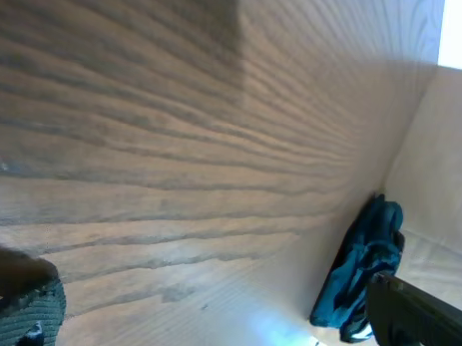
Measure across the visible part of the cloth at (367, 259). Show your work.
Physical size ≈ 30.5 cm
Edge pixels: (339, 328), (392, 202)
Size in the image = √((392 − 339)² + (328 − 202)²) = 137 px
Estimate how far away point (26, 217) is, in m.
0.08
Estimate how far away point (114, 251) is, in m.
0.11
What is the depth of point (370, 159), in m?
0.49
